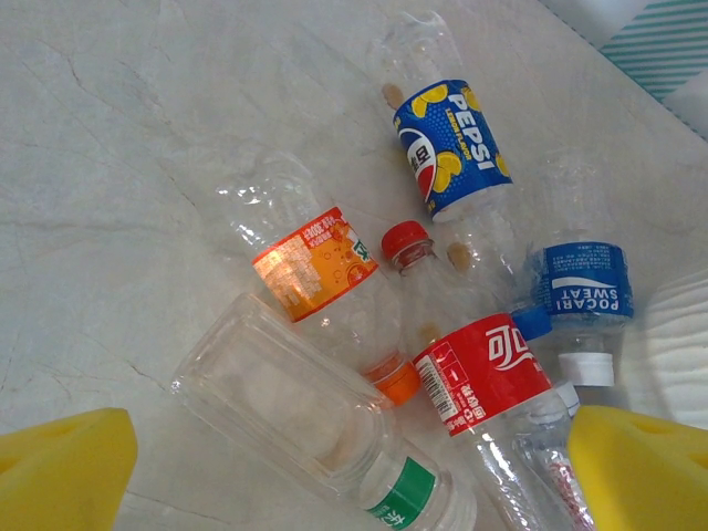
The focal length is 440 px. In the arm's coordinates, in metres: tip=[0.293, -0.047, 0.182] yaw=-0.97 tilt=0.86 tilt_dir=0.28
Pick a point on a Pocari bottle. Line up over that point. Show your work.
Pocari bottle: pixel (583, 288)
Spot straight below the gripper: (263, 428)
Error right in the picture ≈ 0.188 m
Error up in the picture ≈ 0.078 m
Picture right, in the arm's axes = (cos(yaw), sin(yaw)) = (cos(-0.97), sin(-0.97)) = (0.565, -0.825)
Picture up, in the arm's axes = (-sin(yaw), cos(yaw)) = (0.825, 0.565)
Move = error right × picture right + error up × picture up = 0.188 × (0.565, -0.825) + 0.078 × (0.825, 0.565) = (0.171, -0.111) m
Target = tip + move = (0.293, -0.047) + (0.171, -0.111) = (0.464, -0.158) m
Length of the move = √(0.171² + (-0.111)²) = 0.204 m
Lined up already (within 0.02 m)? 0.204 ≥ 0.02, so no
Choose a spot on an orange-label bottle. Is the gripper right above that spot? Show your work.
Orange-label bottle: pixel (315, 264)
Spot straight below the gripper: (263, 428)
Error right in the picture ≈ 0.022 m
Error up in the picture ≈ 0.078 m
Picture right, in the arm's axes = (cos(yaw), sin(yaw)) = (cos(-0.97), sin(-0.97)) = (0.565, -0.825)
Picture up, in the arm's axes = (-sin(yaw), cos(yaw)) = (0.825, 0.565)
Move = error right × picture right + error up × picture up = 0.022 × (0.565, -0.825) + 0.078 × (0.825, 0.565) = (0.077, 0.026) m
Target = tip + move = (0.293, -0.047) + (0.077, 0.026) = (0.370, -0.021) m
Length of the move = √(0.077² + 0.026²) = 0.081 m
Lined up (within 0.02 m)? 0.081 ≥ 0.02, so no
